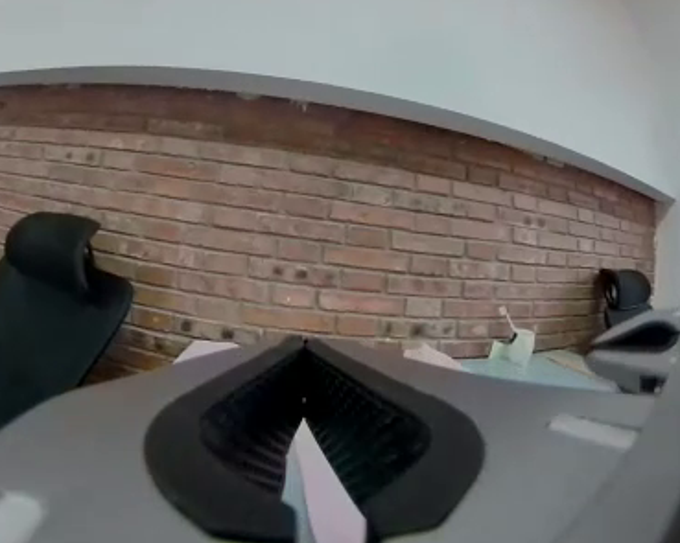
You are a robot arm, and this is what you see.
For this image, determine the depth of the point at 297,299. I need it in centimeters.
70.9 cm

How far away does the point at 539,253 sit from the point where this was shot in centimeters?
87.5 cm

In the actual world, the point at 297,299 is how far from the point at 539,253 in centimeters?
80.9 cm

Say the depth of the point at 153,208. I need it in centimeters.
61.1 cm

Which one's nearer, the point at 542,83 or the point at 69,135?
the point at 69,135

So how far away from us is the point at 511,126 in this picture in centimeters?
66.4 cm

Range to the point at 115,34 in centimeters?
41.0 cm

